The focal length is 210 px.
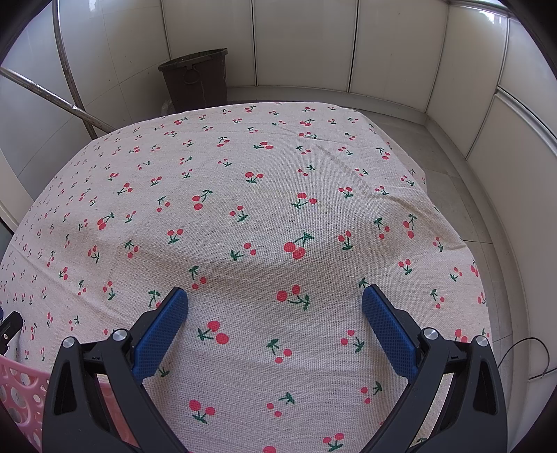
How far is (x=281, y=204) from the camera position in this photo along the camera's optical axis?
15.8 centimetres

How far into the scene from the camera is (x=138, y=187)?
0.18 m

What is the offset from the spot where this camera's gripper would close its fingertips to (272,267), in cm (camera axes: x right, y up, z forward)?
(-0.5, 1.6, -0.2)

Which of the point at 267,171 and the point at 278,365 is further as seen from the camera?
the point at 267,171

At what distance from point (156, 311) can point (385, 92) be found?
4.369ft

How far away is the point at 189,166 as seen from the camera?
0.629 ft

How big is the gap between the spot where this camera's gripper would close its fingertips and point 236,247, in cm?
4.0

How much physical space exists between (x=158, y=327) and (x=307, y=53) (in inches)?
47.65

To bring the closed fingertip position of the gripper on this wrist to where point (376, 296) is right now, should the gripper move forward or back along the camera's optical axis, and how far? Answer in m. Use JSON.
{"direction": "back", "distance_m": 0.029}

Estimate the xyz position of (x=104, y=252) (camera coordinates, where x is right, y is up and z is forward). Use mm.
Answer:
(-145, -15, 134)

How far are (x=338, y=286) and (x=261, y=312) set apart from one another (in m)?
0.05

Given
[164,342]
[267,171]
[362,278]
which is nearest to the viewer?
[164,342]

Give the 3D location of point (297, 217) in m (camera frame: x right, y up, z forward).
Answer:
(0.014, 0.012, 0.149)

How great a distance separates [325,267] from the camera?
12.8 cm

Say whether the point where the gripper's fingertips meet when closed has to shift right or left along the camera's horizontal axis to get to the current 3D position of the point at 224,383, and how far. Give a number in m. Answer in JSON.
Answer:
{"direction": "left", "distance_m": 0.030}

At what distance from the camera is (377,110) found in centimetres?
99.9

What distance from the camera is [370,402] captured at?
0.265ft

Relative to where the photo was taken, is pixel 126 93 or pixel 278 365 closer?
pixel 278 365

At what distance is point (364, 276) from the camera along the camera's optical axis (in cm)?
12.5

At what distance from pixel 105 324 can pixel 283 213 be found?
156 mm

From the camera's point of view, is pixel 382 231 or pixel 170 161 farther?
pixel 170 161

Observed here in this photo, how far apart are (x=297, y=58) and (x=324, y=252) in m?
1.14

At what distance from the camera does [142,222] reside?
14.8cm

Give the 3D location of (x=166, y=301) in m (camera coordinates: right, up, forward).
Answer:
(-0.057, -0.035, 0.095)

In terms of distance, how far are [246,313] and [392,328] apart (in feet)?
0.26

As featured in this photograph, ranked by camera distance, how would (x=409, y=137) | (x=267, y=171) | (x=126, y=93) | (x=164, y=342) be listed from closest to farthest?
(x=164, y=342) < (x=267, y=171) < (x=126, y=93) < (x=409, y=137)

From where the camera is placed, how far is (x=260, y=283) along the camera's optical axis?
0.12 metres
